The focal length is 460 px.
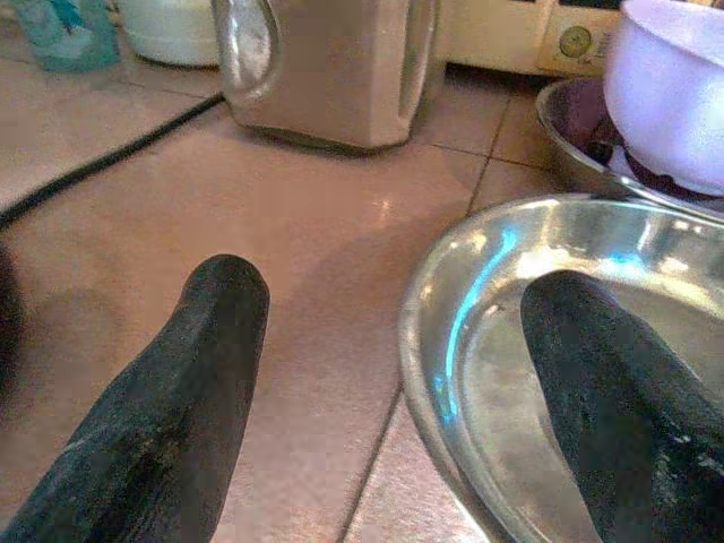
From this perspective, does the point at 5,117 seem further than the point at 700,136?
Yes

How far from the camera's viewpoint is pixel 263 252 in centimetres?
20.4

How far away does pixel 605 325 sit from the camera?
0.257 ft

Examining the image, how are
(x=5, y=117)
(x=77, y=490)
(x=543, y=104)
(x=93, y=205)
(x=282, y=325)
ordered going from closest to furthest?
(x=77, y=490), (x=282, y=325), (x=93, y=205), (x=543, y=104), (x=5, y=117)

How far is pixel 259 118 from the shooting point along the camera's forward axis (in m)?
0.263

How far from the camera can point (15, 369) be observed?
0.508 feet

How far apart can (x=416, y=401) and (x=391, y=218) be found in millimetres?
119

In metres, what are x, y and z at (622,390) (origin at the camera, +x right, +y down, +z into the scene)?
(0.038, 0.018, 0.068)

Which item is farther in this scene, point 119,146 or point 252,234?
point 119,146

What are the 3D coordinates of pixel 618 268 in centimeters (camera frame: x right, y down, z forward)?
(10.3, -0.1, 18.5)

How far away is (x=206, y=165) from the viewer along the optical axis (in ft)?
0.855

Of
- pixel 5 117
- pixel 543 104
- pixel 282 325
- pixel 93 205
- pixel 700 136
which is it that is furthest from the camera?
pixel 5 117

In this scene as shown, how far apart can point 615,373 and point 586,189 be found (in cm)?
17.1

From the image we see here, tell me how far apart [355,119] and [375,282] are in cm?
10.1

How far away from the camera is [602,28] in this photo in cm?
29.5

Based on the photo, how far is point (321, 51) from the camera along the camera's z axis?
0.741 ft

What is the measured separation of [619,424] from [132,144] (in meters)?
0.285

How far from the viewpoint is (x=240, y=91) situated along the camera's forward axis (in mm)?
257

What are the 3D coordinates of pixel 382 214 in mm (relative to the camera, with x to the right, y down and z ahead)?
(9, -28, 229)

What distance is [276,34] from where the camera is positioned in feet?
0.748

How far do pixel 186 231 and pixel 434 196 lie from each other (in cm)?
12.6

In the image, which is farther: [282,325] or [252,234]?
[252,234]

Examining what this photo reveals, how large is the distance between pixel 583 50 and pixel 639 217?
186 millimetres
